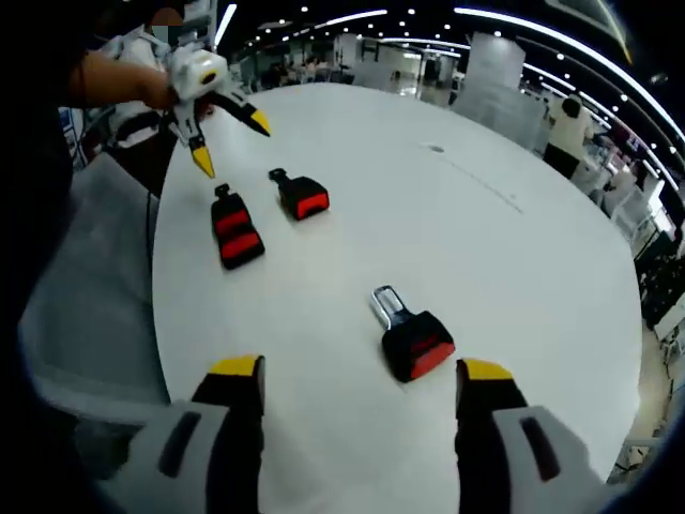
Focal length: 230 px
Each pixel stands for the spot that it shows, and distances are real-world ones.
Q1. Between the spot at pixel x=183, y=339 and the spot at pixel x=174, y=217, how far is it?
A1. 24.1 cm

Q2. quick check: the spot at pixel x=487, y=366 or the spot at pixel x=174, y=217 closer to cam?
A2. the spot at pixel x=487, y=366

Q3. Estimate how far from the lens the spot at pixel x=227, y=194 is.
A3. 33.0 cm

